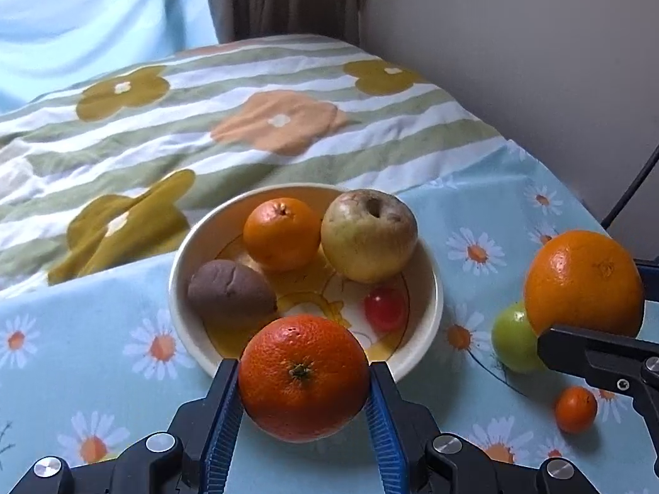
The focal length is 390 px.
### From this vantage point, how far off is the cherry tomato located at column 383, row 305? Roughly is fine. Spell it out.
two hundred sixty-six millimetres

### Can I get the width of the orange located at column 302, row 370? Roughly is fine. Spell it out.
thirty-seven millimetres

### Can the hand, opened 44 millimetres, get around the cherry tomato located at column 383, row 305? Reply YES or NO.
YES

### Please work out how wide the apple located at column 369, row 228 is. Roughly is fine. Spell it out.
sixty-eight millimetres

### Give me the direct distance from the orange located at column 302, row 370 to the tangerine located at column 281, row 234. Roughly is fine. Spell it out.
one hundred eighty-nine millimetres

